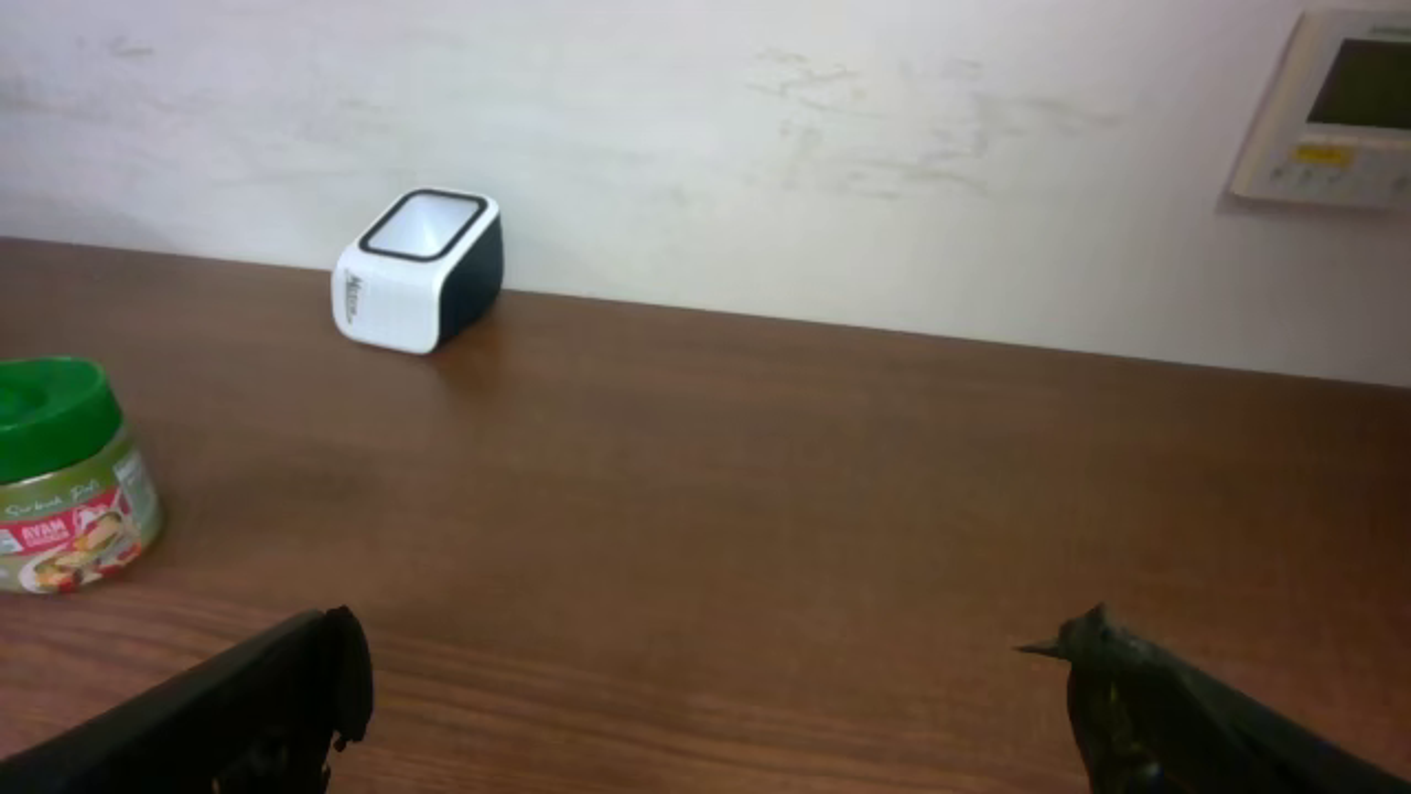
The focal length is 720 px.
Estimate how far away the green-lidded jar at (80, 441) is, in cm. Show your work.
Actual size: about 9.8 cm
Edge pixels: (80, 360), (80, 585)
Apparent size = 585 - 360 = 225 px
Depth = focal length * actual size / apparent size = 720 * 9.8 / 225 = 31.4 cm
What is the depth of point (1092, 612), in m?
0.341
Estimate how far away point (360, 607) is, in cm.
31.4
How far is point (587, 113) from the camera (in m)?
0.561
